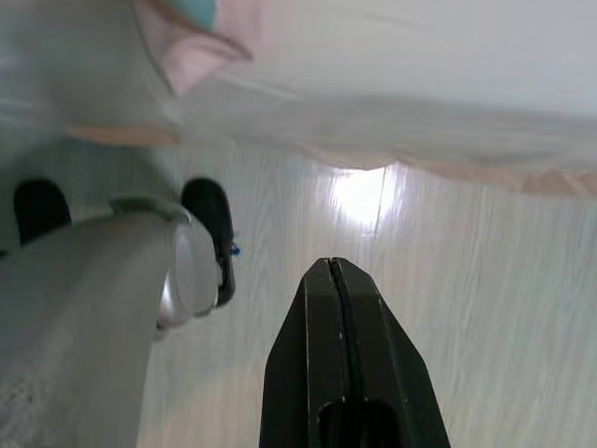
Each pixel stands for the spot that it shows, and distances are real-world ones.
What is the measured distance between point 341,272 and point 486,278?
682 millimetres

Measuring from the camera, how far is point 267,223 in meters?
0.64

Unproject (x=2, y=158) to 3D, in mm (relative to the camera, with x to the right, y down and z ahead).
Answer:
(-427, -95, 593)

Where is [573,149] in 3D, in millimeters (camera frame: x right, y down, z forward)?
(144, -39, 217)

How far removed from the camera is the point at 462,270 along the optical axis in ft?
2.27

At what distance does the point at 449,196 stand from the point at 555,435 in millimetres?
508

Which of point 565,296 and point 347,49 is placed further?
point 565,296

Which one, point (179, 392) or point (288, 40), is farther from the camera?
point (179, 392)

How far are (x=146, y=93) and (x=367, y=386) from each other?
19.3 cm

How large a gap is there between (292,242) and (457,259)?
0.28 metres

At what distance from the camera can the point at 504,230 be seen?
68.9 centimetres

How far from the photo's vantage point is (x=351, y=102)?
195mm

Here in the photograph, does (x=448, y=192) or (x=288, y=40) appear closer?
(x=288, y=40)

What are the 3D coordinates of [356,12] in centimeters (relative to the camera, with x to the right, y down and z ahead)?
(2.4, -8.9, 17.3)

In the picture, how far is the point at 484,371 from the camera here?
2.422 feet

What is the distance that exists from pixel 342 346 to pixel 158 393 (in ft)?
2.36

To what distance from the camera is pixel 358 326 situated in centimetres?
7.5

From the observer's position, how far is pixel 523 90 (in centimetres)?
18.5

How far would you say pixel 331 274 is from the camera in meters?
0.09

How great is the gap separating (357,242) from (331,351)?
1.979 ft

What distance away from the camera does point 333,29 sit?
0.17 meters
